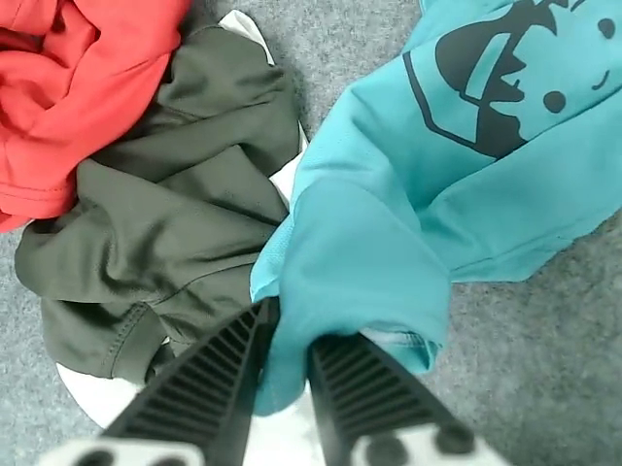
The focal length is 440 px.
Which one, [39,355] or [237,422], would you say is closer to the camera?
[237,422]

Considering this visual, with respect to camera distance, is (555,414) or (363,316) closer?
(363,316)

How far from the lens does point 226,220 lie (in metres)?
0.213

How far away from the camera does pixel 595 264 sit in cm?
23.3

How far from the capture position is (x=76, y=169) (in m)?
0.219

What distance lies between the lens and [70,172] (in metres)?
0.218

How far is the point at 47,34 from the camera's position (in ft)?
0.857

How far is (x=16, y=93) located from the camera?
24.5 centimetres

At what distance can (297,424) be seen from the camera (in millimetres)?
219

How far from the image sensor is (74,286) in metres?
0.208

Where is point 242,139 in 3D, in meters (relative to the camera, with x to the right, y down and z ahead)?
(-0.036, -0.051, 0.235)

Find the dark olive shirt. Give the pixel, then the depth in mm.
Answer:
(166,215), 207 mm

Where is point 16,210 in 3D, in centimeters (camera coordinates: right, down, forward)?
(-14.9, -1.2, 22.4)

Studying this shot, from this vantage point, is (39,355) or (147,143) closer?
(147,143)

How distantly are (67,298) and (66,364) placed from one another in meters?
0.040

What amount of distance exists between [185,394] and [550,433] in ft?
0.728

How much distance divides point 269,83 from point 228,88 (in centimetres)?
2.2

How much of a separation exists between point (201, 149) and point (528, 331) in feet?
0.657
